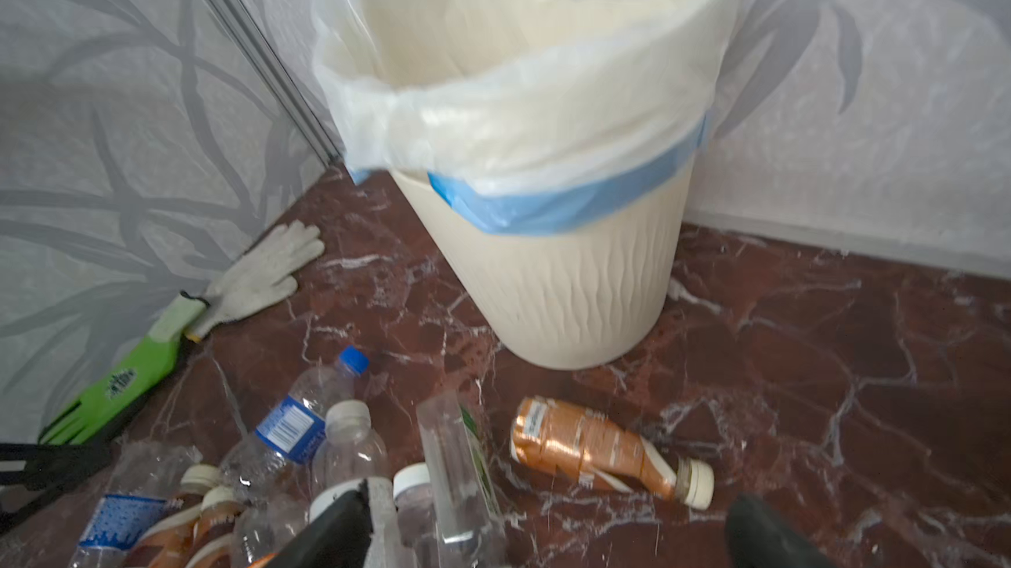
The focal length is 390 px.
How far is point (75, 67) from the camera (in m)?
0.50
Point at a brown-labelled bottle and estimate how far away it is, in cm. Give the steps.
Pixel: (591, 447)
Opposite edges: (512, 422), (713, 490)
Size in the image = √((713 − 512)² + (490 − 422)²) = 212 px
True size ≈ 16.7 cm
Depth = focal length × true size ÷ size in the image = 390 × 16.7 ÷ 212 = 30.7 cm
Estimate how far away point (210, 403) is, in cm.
48.2
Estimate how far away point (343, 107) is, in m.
0.20
